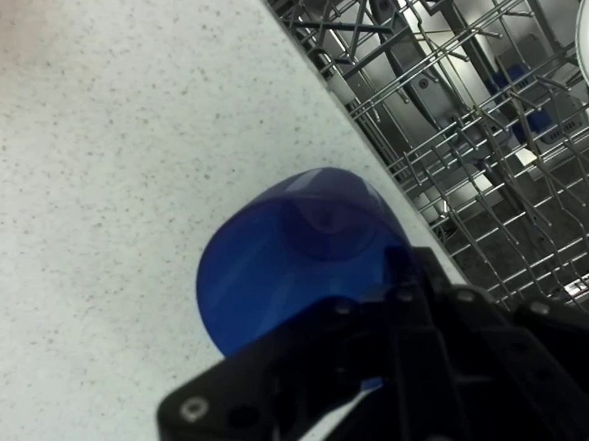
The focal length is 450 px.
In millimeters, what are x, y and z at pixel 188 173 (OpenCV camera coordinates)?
(-51, -22, 219)

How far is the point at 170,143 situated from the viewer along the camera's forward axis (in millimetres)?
213

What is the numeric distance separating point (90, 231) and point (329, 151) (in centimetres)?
12.8

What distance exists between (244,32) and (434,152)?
12.84 inches

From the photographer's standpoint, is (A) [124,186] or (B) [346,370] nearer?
(B) [346,370]

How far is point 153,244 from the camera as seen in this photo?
0.24 m

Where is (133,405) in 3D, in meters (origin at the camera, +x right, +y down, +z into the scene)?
(-0.099, 0.114, 0.284)

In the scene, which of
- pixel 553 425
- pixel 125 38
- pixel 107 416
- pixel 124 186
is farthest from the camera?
pixel 107 416

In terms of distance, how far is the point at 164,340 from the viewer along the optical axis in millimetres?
262

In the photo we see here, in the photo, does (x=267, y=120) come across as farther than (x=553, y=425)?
Yes

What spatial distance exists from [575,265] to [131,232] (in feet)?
1.86

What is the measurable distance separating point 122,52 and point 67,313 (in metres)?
0.15

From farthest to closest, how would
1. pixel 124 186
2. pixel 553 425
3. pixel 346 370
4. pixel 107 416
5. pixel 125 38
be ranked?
pixel 107 416 → pixel 124 186 → pixel 125 38 → pixel 346 370 → pixel 553 425

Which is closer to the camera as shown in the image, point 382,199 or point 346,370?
point 346,370

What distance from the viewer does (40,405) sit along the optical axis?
289 mm

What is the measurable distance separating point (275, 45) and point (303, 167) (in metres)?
0.06

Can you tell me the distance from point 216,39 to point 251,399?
0.507 ft

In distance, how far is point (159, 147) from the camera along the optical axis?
215 millimetres

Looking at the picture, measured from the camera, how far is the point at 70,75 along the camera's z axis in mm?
204

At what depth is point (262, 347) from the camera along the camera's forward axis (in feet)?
0.34

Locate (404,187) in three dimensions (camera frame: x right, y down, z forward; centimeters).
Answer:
(12.3, -3.7, 49.7)

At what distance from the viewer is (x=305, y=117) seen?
0.20 m

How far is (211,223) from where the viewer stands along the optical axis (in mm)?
229
